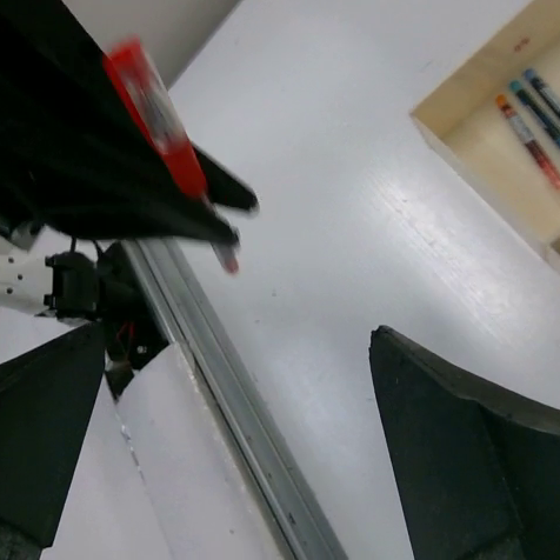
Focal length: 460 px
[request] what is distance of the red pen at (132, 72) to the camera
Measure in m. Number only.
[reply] 0.12
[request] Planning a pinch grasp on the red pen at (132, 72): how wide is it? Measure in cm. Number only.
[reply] 1
